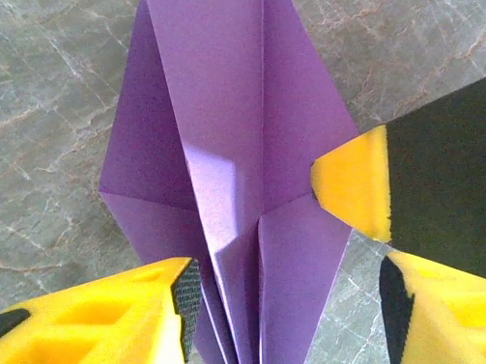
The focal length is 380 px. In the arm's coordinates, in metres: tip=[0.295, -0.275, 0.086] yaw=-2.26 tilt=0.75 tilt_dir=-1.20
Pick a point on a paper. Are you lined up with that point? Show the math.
Paper: pixel (230, 105)
Spot straight below the gripper: (238, 255)
Offset right in the image ≈ -0.003 m
Offset up in the image ≈ 0.052 m
Image right, in the arm's axes = (cos(yaw), sin(yaw)) = (cos(-2.26), sin(-2.26)) = (-0.636, -0.772)
Image up, in the arm's axes = (-sin(yaw), cos(yaw)) = (0.772, -0.636)
Move = offset right * image right + offset up * image up = -0.003 * (-0.636, -0.772) + 0.052 * (0.772, -0.636) = (0.042, -0.031) m
New position = tip + move = (0.295, -0.275) + (0.042, -0.031) = (0.337, -0.306) m
Length of the move = sqrt(0.042^2 + (-0.031)^2) = 0.052 m
Lined up (within 0.02 m)? 0.052 >= 0.02, so no
